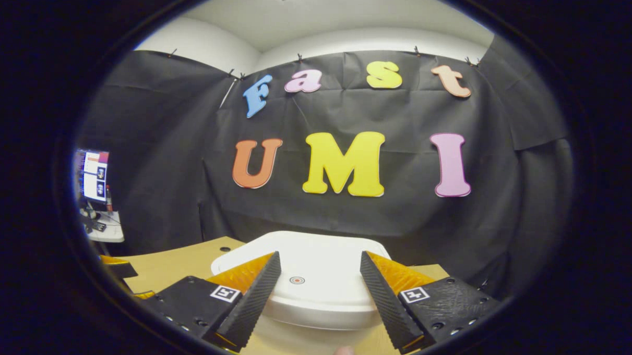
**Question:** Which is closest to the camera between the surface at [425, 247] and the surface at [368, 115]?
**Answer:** the surface at [425, 247]

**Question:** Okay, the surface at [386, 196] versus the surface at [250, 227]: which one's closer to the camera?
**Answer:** the surface at [386, 196]

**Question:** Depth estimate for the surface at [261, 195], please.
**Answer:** about 0.812 metres

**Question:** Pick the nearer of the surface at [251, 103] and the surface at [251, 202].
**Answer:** the surface at [251, 202]

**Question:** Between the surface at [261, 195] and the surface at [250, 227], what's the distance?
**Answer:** about 0.223 metres

